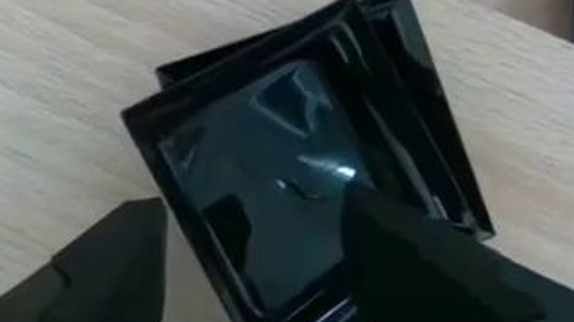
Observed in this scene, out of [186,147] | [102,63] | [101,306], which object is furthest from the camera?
[102,63]

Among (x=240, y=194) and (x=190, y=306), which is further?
(x=190, y=306)

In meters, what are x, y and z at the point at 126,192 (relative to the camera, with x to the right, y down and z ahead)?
(-0.040, 0.008, 0.139)

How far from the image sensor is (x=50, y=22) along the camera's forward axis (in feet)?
0.44

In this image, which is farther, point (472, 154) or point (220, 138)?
point (472, 154)

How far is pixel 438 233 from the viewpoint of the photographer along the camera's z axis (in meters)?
0.09

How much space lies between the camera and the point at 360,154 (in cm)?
12.9

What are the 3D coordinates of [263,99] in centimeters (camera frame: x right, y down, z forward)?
(-0.5, -1.3, 12.1)

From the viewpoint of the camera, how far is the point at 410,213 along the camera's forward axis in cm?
9.5

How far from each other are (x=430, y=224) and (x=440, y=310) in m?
0.02

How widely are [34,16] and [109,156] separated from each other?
0.129 feet

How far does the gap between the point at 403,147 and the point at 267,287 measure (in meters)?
0.04

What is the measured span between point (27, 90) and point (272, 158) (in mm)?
63

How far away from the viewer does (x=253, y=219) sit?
0.394 feet

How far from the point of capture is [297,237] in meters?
0.12

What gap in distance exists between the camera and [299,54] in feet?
0.40

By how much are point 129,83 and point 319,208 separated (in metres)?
0.06

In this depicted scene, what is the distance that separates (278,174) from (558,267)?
8.8cm

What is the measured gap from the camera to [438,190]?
0.14 m

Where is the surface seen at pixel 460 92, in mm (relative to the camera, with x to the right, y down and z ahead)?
(45, -19, 160)

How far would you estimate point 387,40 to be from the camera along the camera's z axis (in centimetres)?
13.1

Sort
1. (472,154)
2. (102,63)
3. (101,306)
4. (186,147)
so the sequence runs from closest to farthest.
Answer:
(101,306)
(186,147)
(102,63)
(472,154)

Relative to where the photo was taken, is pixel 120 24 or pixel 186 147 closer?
pixel 186 147
